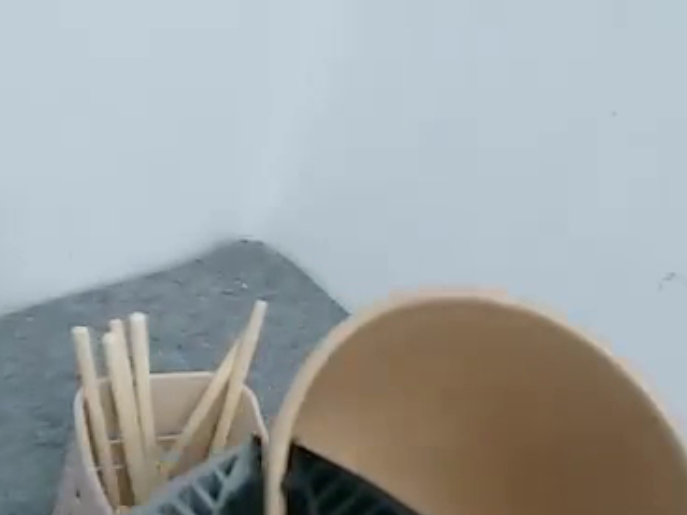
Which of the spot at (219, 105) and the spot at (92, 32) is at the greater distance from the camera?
Between the spot at (219, 105) and the spot at (92, 32), the object deeper in the scene is the spot at (219, 105).
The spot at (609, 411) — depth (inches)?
The depth of the spot at (609, 411) is 6.8 inches.
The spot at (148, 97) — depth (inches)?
The picture puts the spot at (148, 97) at a depth of 24.3 inches.
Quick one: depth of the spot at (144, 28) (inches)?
The camera sees the spot at (144, 28) at a depth of 22.8 inches.
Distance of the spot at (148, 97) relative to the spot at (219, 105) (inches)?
The straight-line distance between the spot at (219, 105) and the spot at (148, 97) is 2.8 inches.
